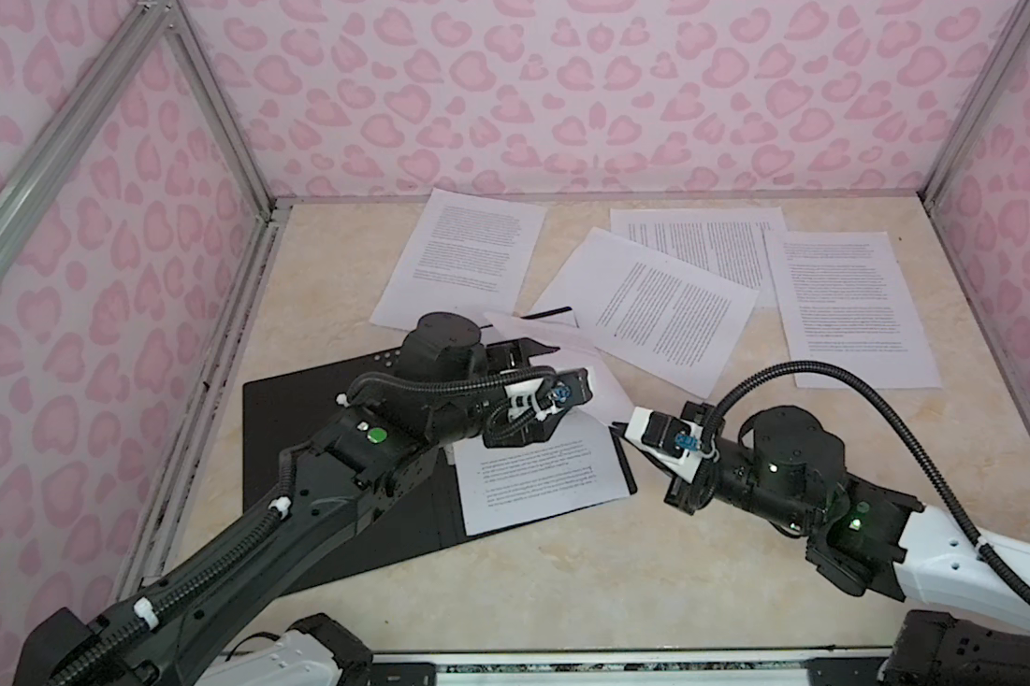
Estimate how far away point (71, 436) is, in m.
0.811
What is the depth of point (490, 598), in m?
0.822
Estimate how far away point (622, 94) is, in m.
1.113
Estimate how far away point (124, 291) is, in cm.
90.9
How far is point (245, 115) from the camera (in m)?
1.133
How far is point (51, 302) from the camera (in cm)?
78.2
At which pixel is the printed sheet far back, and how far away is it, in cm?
(750, 239), 117.5 cm
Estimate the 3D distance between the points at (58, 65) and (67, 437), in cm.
42.4
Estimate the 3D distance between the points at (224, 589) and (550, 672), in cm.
45.7
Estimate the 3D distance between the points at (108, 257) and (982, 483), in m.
1.151
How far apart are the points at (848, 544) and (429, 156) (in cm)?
88.7
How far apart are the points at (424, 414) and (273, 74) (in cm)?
71.8
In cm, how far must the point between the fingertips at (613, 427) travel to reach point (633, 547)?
21.9
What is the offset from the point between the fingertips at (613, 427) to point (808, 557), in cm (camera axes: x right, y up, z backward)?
16.0, -8.2, 12.6
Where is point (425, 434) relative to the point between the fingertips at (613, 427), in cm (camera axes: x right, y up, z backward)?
-17.0, 2.8, 13.8
